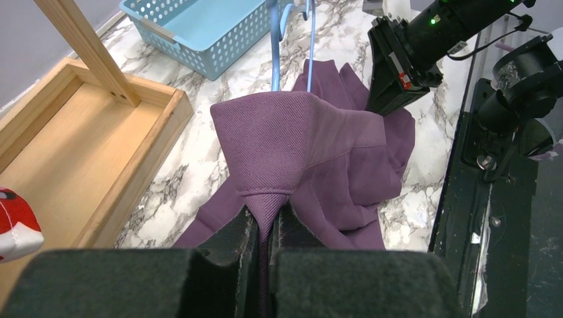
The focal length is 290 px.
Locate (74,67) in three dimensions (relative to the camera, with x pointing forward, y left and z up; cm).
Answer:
(48.9, 36.2, 16.3)

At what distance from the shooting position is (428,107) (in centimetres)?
51.7

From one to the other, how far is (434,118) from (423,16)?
23.9 cm

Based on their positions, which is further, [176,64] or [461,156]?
[176,64]

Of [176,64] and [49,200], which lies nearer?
[49,200]

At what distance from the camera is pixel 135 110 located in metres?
0.50

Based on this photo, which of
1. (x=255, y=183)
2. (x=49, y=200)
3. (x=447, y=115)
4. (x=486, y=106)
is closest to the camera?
(x=255, y=183)

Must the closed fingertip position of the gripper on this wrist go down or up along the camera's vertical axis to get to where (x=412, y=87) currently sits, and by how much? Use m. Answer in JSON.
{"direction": "up", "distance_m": 0.106}

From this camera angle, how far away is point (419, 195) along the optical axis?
0.44 metres

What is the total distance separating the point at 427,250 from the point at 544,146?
0.29 m

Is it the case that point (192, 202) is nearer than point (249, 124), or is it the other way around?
point (249, 124)

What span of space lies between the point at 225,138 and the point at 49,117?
52.9 centimetres

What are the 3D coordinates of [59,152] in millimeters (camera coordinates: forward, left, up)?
(456, 361, 15)

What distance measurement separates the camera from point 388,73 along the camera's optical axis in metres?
0.36

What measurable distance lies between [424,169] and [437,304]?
0.48m

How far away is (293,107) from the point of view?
0.11 meters

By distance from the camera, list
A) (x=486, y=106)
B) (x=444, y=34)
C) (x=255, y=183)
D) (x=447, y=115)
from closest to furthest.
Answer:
(x=255, y=183), (x=444, y=34), (x=486, y=106), (x=447, y=115)

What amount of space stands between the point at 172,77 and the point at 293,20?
0.942 feet

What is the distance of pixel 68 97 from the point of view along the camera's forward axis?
504mm

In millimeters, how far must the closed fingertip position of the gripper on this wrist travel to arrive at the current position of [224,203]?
271

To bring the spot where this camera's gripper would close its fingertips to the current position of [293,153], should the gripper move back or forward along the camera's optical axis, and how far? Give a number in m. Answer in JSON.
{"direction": "back", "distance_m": 0.040}

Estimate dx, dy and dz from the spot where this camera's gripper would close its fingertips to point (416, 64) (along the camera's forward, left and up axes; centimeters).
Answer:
(17.8, -15.9, 13.1)

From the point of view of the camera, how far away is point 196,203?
1.398 feet

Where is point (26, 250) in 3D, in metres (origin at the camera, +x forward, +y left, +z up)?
(0.158, 0.143, -0.049)

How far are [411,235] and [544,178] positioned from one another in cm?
24.7

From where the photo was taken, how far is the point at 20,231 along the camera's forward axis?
0.16 m

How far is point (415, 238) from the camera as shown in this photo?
1.335 feet
